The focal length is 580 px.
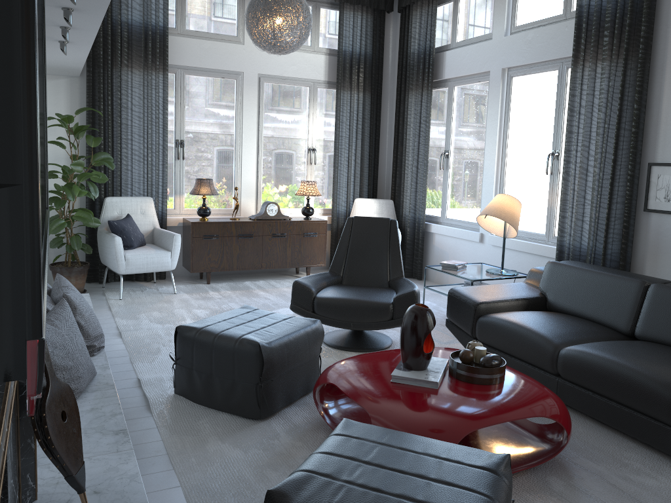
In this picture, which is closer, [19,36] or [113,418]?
[19,36]

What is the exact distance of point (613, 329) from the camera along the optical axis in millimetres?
3277

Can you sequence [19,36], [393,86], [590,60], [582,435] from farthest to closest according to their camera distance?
[393,86] > [590,60] > [582,435] > [19,36]

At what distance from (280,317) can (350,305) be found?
2.17 feet

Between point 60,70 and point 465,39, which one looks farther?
point 465,39

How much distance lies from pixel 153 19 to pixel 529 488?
4974 mm

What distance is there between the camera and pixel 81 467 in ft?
5.57

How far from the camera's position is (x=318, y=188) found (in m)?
6.47

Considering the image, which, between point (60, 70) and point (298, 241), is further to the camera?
point (298, 241)

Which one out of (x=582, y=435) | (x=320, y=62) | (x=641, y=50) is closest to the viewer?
(x=582, y=435)

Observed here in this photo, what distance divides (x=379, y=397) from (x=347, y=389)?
17 centimetres

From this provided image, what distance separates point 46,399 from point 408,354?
1.41 m

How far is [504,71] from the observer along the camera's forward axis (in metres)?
5.13

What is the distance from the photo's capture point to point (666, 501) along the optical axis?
2138 millimetres

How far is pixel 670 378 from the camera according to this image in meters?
2.47

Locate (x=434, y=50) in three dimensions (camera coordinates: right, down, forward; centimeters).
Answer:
(100, -180, 585)

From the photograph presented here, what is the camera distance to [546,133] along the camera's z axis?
475 centimetres

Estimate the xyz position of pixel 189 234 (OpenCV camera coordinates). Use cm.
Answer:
(-138, 6, 547)

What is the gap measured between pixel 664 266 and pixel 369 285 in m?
1.94

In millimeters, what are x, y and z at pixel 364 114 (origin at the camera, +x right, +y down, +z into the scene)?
(316, -1264, 6439)

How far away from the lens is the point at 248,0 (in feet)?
19.2

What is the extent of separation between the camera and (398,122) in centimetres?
644

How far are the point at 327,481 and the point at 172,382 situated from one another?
1791 millimetres
